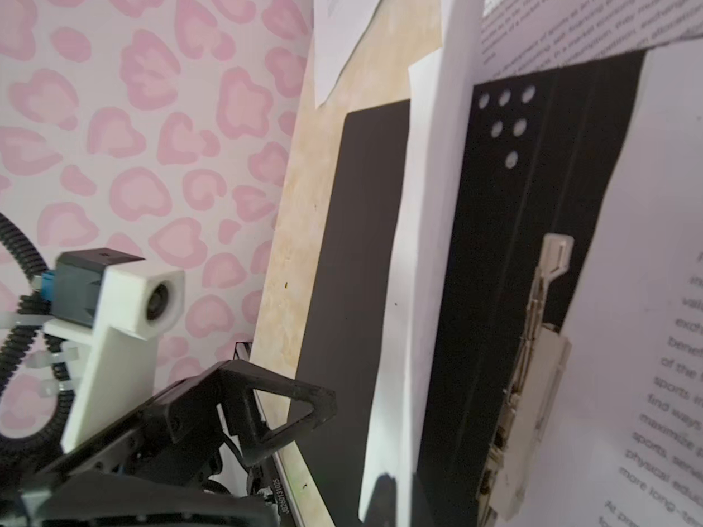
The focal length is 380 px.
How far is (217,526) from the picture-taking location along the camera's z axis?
0.143m

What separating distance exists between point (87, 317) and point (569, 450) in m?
0.212

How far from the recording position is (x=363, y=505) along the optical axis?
0.823 ft

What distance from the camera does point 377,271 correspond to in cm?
27.7

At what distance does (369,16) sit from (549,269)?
1.001ft

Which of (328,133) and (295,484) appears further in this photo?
(328,133)

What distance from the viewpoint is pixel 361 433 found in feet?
0.878

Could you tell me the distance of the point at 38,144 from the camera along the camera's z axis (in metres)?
0.508

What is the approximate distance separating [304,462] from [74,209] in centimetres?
43.5

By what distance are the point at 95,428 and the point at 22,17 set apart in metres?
0.495

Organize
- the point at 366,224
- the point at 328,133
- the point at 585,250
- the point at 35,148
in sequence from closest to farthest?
1. the point at 585,250
2. the point at 366,224
3. the point at 328,133
4. the point at 35,148

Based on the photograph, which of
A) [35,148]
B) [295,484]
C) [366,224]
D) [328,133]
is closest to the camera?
[366,224]

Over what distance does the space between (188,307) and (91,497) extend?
1.654ft

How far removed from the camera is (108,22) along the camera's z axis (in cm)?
50.2

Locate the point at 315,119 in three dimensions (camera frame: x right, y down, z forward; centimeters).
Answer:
(-3.7, -15.3, 44.7)

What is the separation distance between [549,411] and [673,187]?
0.083 meters

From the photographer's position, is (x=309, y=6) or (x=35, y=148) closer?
(x=35, y=148)

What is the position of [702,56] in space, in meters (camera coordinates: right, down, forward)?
(0.111, -0.061, 0.108)

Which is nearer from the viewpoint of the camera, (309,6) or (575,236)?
(575,236)

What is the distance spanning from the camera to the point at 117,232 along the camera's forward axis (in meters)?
0.561

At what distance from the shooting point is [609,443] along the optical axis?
115 millimetres

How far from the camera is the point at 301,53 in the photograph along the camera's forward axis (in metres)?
0.586

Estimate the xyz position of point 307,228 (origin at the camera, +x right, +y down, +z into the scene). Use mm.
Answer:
(-44, -35, 426)
